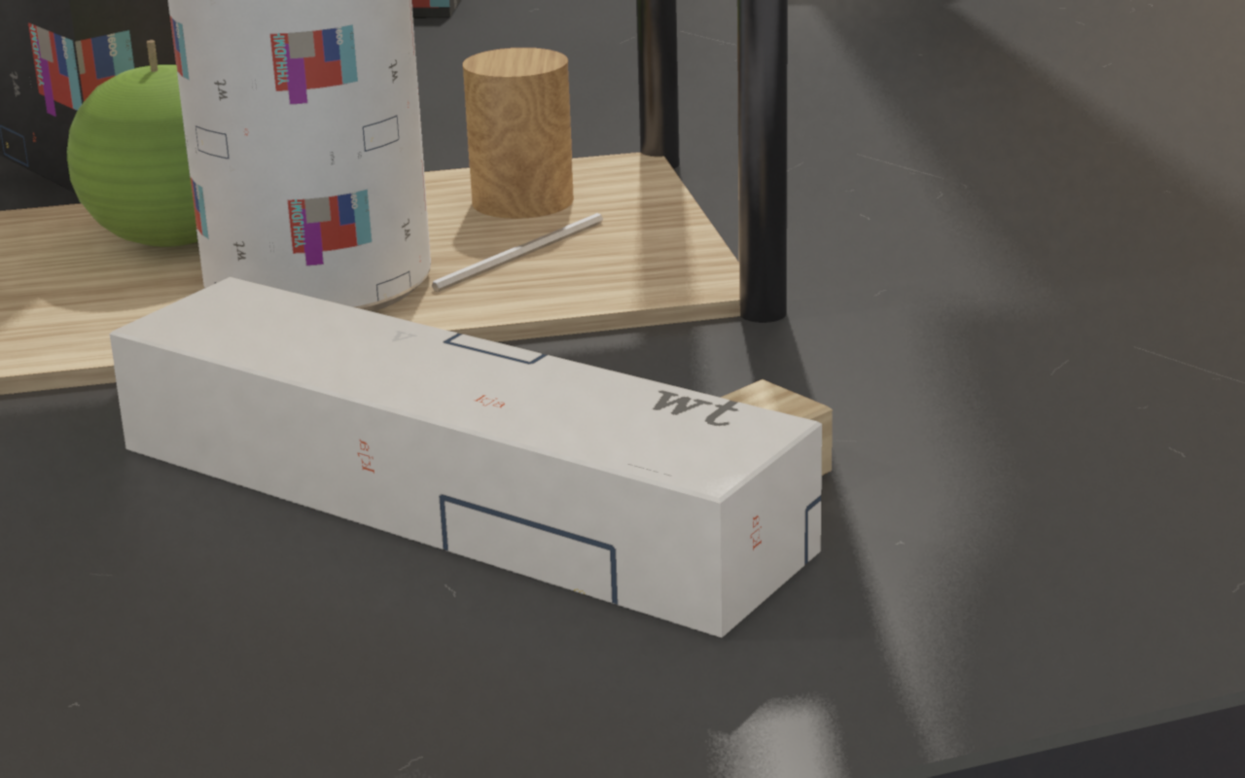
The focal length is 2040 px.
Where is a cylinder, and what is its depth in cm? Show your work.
Pixel: (518, 132)
Endpoints: (514, 49), (523, 218)
Span in pixels = √((523 - 514)² + (218 - 49)²) = 169 px
Actual span ≈ 6.0 cm
Distance = focal length · actual span / span in pixels = 2040 · 6.0 / 169 = 72.4 cm
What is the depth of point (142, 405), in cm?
56.3
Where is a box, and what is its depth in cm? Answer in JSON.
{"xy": [480, 448], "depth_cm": 49.6}
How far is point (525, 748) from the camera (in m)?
0.44
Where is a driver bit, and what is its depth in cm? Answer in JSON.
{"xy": [515, 253], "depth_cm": 68.5}
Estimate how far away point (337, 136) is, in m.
0.62
